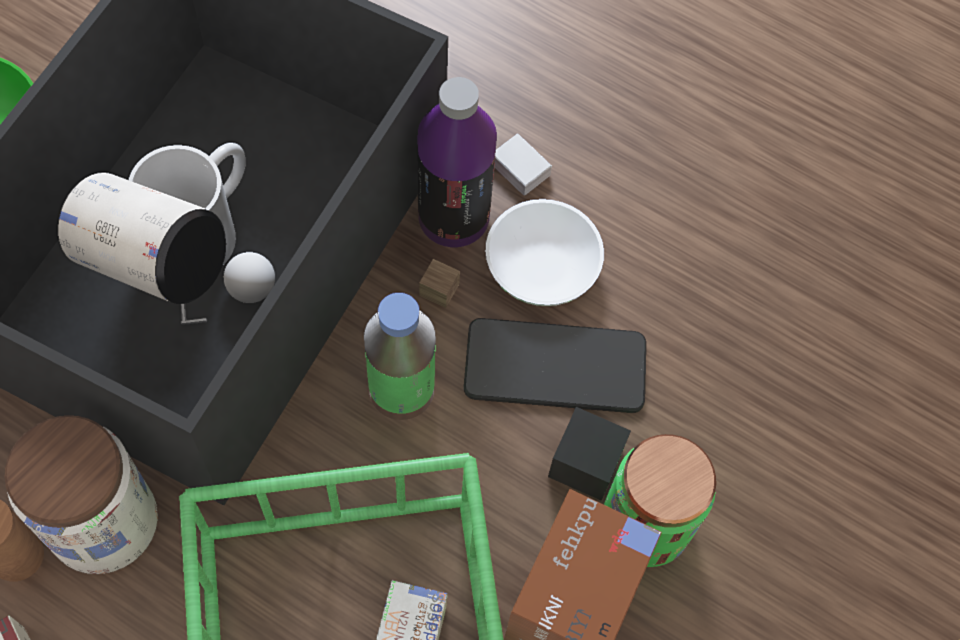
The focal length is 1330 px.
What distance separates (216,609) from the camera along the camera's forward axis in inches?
40.36

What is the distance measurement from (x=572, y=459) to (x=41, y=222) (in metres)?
0.486

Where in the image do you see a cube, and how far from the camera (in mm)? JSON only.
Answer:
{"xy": [439, 283], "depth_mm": 1132}

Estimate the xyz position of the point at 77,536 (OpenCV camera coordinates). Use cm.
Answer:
(-28.5, 15.3, 94.4)

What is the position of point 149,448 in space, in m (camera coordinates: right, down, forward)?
(-0.253, 0.098, 1.022)

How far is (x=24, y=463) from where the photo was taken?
36.91 inches

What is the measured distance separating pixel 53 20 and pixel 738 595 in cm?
81.4

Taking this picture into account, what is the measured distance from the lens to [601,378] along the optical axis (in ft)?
3.674

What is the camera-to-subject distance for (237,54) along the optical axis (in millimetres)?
1237

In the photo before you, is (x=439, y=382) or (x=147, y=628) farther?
(x=439, y=382)

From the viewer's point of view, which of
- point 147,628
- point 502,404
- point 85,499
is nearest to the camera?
point 85,499

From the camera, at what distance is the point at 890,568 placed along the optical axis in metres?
1.069

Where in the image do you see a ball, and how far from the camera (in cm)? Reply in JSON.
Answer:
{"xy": [249, 277], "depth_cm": 110.8}

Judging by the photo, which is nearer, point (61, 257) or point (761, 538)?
point (761, 538)

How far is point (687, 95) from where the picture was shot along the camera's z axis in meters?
1.253

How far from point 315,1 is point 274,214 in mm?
193

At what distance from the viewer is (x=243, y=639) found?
102.6 cm

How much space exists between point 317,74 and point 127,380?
32.1 centimetres

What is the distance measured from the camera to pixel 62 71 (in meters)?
1.046
